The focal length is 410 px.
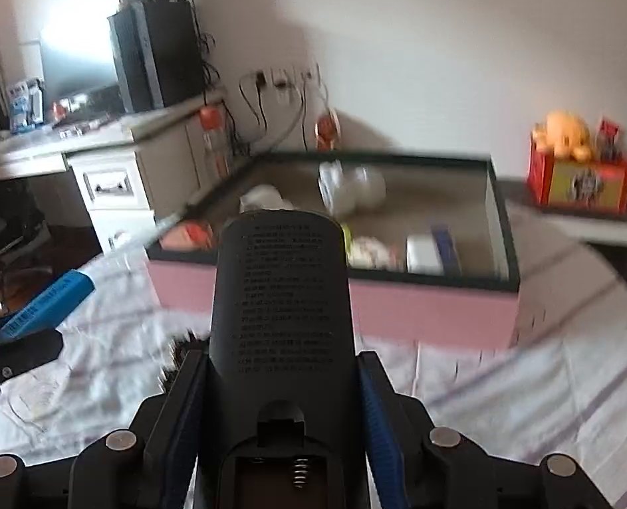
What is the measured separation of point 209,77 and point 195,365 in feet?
5.038

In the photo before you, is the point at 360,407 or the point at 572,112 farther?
the point at 572,112

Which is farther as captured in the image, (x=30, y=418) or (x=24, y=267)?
(x=24, y=267)

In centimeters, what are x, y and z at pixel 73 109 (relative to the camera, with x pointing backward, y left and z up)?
(-157.3, 109.2, 67.8)

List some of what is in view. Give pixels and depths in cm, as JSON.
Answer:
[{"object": "black remote control", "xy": [280, 337], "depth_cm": 11.1}, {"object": "pink box", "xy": [433, 304], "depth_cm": 25.3}, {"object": "blue pen", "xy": [54, 301], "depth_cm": 17.6}]

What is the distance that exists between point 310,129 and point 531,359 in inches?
51.02

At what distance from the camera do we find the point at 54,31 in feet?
4.284

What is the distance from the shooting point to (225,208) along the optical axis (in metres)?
0.419

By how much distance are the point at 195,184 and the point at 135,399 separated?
1160mm

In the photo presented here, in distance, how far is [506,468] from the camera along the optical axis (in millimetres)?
71

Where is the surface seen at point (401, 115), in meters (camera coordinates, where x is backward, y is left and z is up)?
(-1.311, -0.304, 0.466)

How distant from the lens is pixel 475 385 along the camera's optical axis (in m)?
0.232

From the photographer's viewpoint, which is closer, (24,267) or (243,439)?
(243,439)

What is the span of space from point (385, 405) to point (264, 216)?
0.081 m

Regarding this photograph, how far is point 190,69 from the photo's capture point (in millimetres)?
1271

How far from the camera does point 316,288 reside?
12.4cm

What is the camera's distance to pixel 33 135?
1448mm

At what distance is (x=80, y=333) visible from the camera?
0.994 feet
